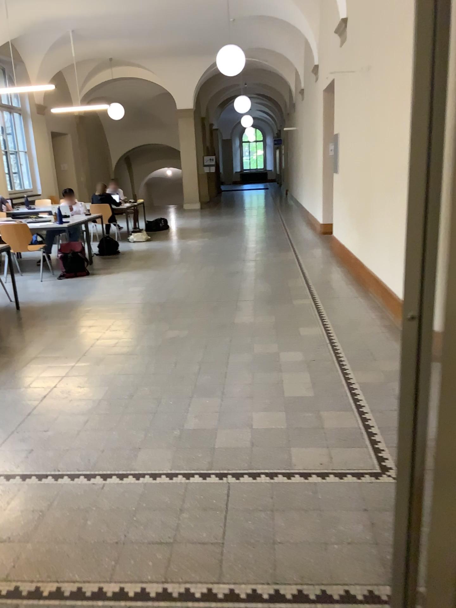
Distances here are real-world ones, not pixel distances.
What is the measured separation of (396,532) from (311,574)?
695 mm

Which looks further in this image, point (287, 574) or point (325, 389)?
point (325, 389)

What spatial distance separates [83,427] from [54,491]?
0.61 m

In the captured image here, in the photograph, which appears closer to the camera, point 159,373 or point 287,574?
point 287,574

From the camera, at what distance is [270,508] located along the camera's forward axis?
7.24 feet

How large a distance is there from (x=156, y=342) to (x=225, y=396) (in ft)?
4.07

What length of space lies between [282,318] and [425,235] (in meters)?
3.73

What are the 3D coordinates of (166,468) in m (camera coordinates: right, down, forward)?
(-0.31, 0.86, 2.54)

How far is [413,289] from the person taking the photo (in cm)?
115

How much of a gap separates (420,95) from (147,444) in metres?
2.28

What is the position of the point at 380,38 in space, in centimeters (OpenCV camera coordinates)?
(143, -242, 473)

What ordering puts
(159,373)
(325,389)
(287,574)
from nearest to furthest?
(287,574) < (325,389) < (159,373)

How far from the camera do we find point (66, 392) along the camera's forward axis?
3463 mm

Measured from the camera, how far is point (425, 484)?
115 centimetres

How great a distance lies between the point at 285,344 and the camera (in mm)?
4184

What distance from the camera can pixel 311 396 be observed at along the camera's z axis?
10.7ft

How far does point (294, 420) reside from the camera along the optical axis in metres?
2.97

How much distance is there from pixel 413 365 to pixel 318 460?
1499mm

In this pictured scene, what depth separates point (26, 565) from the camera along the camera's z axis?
194 cm

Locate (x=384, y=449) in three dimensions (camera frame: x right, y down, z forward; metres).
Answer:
(0.81, 0.78, 2.60)

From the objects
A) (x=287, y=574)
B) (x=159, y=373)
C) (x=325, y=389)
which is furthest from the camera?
(x=159, y=373)

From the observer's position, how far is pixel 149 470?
2.53 m
